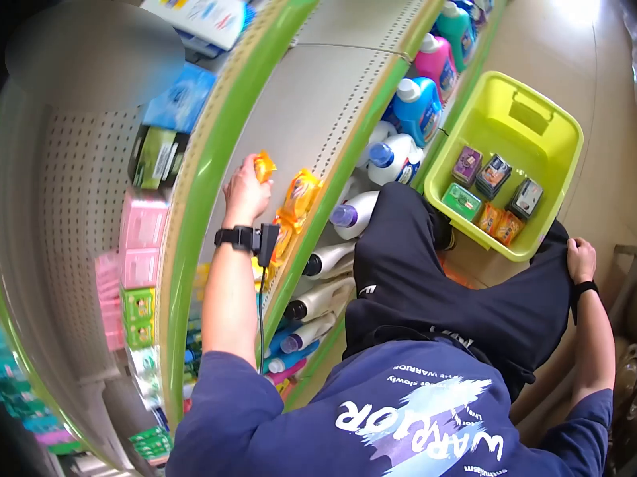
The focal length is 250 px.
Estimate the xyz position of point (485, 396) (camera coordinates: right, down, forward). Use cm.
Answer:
(21.2, 20.4, 21.0)

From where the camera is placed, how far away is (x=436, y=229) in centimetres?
58.3

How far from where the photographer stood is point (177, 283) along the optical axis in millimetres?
295

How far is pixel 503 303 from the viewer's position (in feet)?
1.019

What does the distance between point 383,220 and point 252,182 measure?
258 millimetres

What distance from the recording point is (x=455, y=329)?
330 mm

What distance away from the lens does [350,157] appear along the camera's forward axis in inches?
18.19

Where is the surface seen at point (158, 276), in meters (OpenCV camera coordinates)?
(-0.261, 0.058, 0.333)

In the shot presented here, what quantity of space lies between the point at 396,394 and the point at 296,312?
1.637ft

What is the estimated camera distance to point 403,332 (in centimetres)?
36.6

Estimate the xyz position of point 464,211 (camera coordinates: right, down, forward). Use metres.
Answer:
(0.430, -0.086, 0.628)

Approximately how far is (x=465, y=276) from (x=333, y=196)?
60.2 centimetres

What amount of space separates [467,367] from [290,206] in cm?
42.3

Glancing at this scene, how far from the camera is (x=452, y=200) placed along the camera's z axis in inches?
25.74

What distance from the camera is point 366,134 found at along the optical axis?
0.446 m

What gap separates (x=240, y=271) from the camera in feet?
1.108
